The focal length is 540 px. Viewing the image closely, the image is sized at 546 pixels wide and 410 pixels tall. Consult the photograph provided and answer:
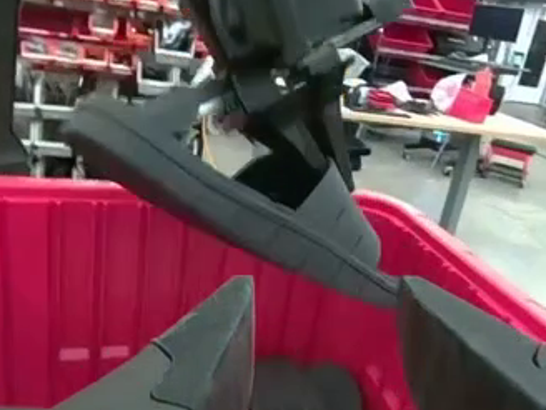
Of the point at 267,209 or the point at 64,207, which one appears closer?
the point at 267,209

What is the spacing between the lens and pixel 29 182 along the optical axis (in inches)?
14.69

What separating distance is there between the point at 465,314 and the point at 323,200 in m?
0.23

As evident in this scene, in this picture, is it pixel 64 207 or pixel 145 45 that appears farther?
pixel 145 45

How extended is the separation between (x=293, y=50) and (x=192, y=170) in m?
0.08

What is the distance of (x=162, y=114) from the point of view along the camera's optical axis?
10.73 inches

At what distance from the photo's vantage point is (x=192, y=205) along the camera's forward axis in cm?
28.0

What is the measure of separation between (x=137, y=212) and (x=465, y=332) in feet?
1.11

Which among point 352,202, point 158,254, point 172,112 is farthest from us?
point 158,254

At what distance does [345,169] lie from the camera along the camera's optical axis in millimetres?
335

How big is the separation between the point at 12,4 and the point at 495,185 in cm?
429.2

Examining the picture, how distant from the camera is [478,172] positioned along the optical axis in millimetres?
4577

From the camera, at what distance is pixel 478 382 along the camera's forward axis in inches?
2.83

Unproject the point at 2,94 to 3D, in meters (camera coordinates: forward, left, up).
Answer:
(0.574, 0.289, 0.118)

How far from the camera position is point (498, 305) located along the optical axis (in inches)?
12.98

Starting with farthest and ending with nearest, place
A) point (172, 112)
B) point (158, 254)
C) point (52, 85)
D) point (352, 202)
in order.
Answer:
point (52, 85)
point (158, 254)
point (352, 202)
point (172, 112)

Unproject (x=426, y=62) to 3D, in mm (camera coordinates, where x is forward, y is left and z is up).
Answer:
(4528, -1290, 1194)

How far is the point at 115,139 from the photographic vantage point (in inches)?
10.46

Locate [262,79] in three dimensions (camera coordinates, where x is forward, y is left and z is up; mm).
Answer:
(291, 6, 68)

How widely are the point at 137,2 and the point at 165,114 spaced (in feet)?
6.35

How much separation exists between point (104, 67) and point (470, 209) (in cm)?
263.9

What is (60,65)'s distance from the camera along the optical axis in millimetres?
2048

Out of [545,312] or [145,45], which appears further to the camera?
[145,45]
